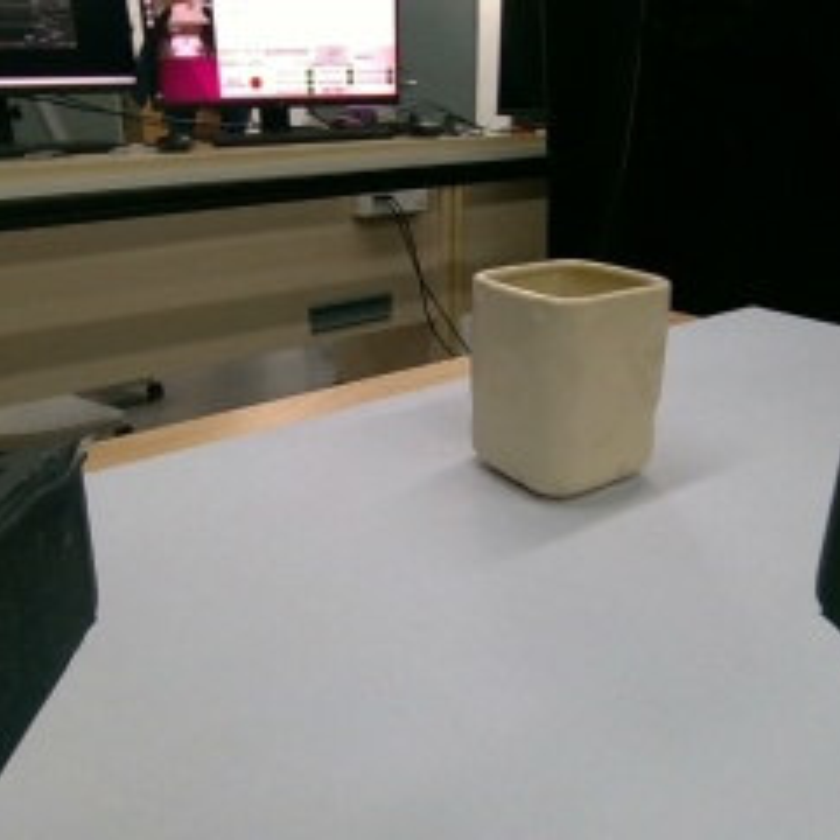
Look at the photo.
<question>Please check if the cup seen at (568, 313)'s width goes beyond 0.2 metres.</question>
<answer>No.</answer>
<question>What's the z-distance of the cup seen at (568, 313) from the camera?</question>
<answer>About 0.352 metres.</answer>
